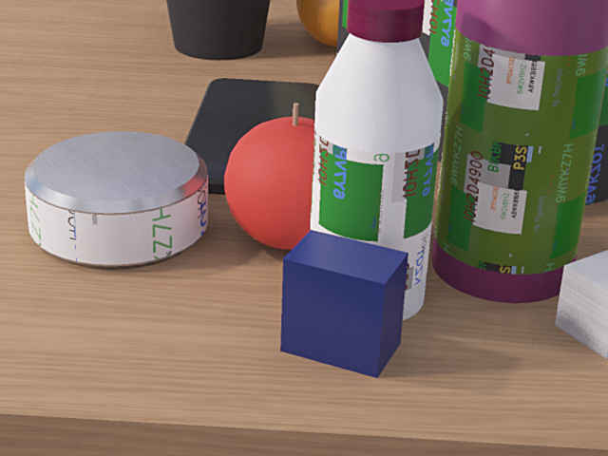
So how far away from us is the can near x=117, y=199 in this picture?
50.9 centimeters
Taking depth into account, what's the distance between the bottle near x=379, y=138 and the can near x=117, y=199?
12.8 centimeters
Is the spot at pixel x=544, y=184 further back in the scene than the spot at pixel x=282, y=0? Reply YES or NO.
NO
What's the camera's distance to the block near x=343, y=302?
44.8 centimeters
